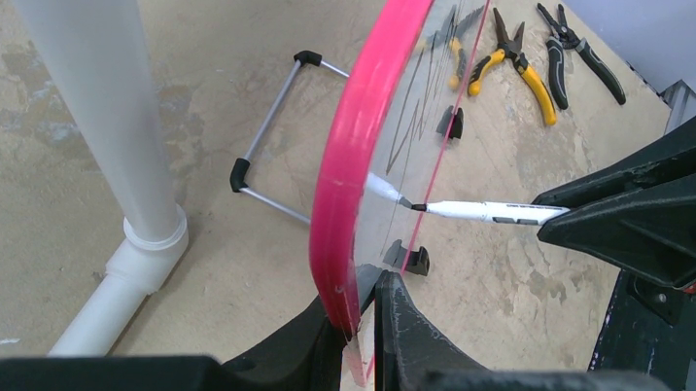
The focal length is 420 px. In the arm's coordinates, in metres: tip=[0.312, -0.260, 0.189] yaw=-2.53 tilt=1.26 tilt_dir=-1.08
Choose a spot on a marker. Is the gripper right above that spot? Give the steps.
Marker: pixel (512, 213)
Spot straight below the gripper: (290, 333)
Error right in the picture ≈ 0.076 m
Error up in the picture ≈ 0.042 m
Picture right, in the arm's axes = (cos(yaw), sin(yaw)) = (cos(-2.53), sin(-2.53)) = (-0.819, -0.574)
Picture up, in the arm's axes = (-sin(yaw), cos(yaw)) = (0.574, -0.819)
Move = error right * picture right + error up * picture up = 0.076 * (-0.819, -0.574) + 0.042 * (0.574, -0.819) = (-0.038, -0.078) m
Target = tip + move = (0.312, -0.260) + (-0.038, -0.078) = (0.274, -0.338) m
Length of the move = sqrt((-0.038)^2 + (-0.078)^2) = 0.087 m
Lined up (within 0.02 m)? 0.087 >= 0.02, so no
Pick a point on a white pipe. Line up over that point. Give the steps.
White pipe: pixel (78, 9)
Spot straight below the gripper: (290, 333)
Error right in the picture ≈ -0.090 m
Error up in the picture ≈ 0.050 m
Picture right, in the arm's axes = (cos(yaw), sin(yaw)) = (cos(-2.53), sin(-2.53)) = (-0.819, -0.574)
Picture up, in the arm's axes = (-sin(yaw), cos(yaw)) = (0.574, -0.819)
Move = error right * picture right + error up * picture up = -0.090 * (-0.819, -0.574) + 0.050 * (0.574, -0.819) = (0.102, 0.011) m
Target = tip + move = (0.312, -0.260) + (0.102, 0.011) = (0.414, -0.249) m
Length of the move = sqrt(0.102^2 + 0.011^2) = 0.103 m
Lined up before the move (within 0.02 m)? 0.103 >= 0.02, so no
